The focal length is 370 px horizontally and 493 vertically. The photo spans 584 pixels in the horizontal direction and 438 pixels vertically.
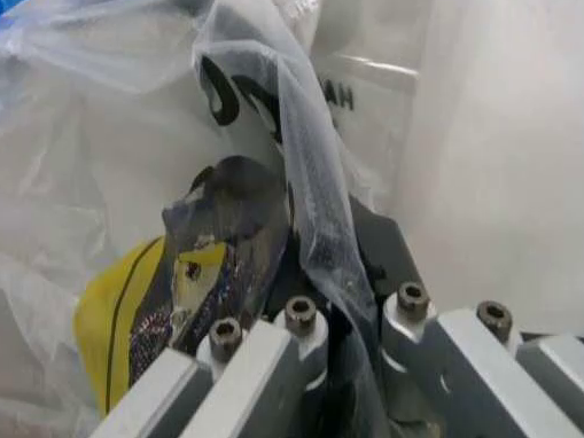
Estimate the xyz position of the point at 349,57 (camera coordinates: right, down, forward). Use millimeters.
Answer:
(51, -109, 336)

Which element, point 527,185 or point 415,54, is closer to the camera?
point 415,54

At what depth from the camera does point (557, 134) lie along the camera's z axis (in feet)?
1.154

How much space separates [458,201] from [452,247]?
0.164 ft

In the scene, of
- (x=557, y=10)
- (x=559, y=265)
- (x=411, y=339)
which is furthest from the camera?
(x=559, y=265)

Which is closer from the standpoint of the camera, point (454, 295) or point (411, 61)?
point (411, 61)

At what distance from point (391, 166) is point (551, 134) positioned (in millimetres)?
148

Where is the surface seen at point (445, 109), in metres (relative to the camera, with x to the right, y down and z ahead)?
(0.146, -0.078, 0.356)

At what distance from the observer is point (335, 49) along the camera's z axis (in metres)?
0.337

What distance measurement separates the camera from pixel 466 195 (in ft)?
1.307

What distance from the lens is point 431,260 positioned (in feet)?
1.468

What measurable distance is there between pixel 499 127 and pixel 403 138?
0.307 ft

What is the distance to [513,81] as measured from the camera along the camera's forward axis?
1.098 ft

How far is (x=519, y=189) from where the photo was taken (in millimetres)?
385

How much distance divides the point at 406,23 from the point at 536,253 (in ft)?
0.858

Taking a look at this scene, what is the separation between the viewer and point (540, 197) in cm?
38.6

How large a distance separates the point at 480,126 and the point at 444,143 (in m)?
0.034

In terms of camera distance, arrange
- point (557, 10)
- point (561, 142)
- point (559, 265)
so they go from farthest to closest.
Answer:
point (559, 265)
point (561, 142)
point (557, 10)

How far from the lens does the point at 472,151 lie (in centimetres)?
37.3

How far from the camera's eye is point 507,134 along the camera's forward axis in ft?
1.177

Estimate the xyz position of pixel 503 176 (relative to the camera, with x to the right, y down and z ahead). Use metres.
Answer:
(0.214, -0.033, 0.381)

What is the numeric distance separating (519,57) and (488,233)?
151 mm
